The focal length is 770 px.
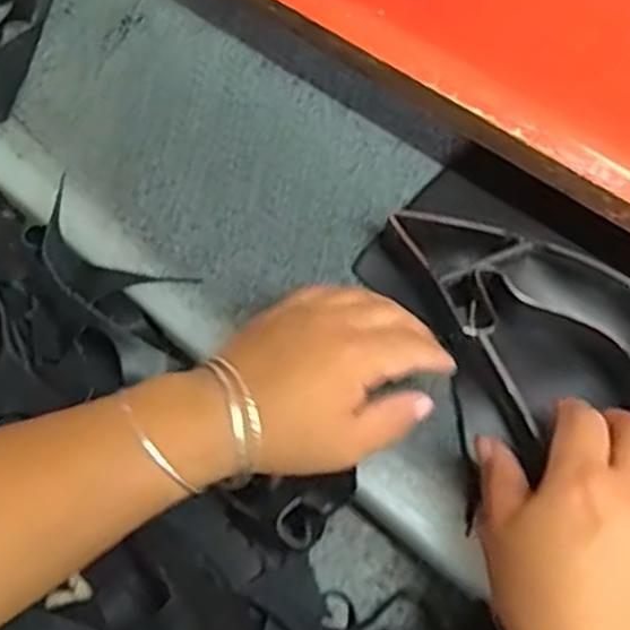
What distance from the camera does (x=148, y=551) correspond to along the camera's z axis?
42.9 cm

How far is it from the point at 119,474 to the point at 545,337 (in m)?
0.271

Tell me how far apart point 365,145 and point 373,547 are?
263 mm

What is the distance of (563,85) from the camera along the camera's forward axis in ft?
1.460

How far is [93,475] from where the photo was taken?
0.359 m

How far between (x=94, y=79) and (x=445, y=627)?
425 millimetres

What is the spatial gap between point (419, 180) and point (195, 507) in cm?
25.9

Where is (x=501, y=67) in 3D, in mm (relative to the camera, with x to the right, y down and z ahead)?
(107, -146, 456)

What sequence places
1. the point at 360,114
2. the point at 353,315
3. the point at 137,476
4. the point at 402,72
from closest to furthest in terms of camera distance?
1. the point at 137,476
2. the point at 353,315
3. the point at 402,72
4. the point at 360,114

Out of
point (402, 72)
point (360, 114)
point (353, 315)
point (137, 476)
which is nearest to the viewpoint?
point (137, 476)

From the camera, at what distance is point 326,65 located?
1.828ft

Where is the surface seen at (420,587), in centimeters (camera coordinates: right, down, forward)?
(5.6, 15.1, 47.2)

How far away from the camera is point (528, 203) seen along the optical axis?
531 mm

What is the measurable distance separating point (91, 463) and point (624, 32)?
0.340 meters

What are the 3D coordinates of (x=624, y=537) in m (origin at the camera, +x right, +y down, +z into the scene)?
(0.123, 0.088, 0.351)

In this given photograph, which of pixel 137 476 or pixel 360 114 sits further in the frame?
pixel 360 114

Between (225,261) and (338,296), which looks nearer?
(338,296)

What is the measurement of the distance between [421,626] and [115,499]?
0.652 feet

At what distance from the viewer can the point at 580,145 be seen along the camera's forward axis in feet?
1.524

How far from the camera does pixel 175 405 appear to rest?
1.241ft

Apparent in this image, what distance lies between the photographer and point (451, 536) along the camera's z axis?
1.470ft

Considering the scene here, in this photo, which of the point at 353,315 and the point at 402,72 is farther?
the point at 402,72

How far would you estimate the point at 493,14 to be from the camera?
0.435 m
